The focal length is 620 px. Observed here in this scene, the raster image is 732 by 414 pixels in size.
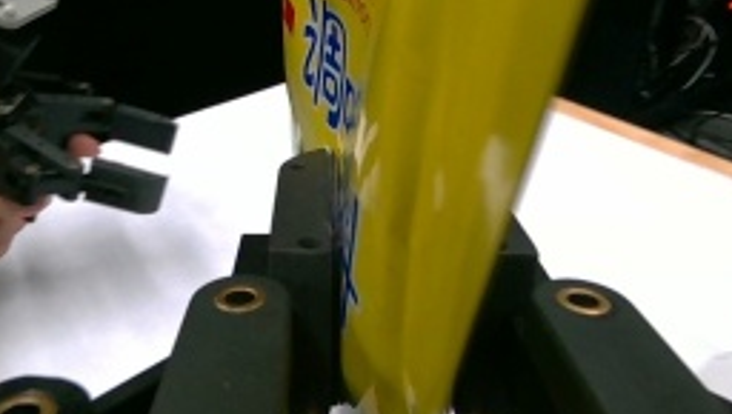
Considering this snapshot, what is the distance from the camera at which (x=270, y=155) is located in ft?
1.749

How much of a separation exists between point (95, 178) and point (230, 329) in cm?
27.2

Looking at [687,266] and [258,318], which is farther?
[687,266]

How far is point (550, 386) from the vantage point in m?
0.070

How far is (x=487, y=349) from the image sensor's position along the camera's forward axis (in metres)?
0.083

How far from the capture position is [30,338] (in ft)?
1.192

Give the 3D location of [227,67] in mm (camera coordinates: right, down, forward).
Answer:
(-295, -298, 1290)

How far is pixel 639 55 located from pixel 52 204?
56.03 inches

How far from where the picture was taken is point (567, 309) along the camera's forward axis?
0.076 metres

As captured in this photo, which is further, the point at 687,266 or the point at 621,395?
the point at 687,266

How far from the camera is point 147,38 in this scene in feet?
3.835

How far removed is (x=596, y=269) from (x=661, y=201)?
3.91 inches

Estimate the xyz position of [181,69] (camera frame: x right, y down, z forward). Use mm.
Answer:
(-378, -281, 1236)

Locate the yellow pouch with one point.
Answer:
(418,124)

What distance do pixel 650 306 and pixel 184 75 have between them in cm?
107.4

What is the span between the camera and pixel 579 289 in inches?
3.16

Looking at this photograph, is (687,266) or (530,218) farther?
(530,218)

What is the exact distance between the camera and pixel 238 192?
487 millimetres
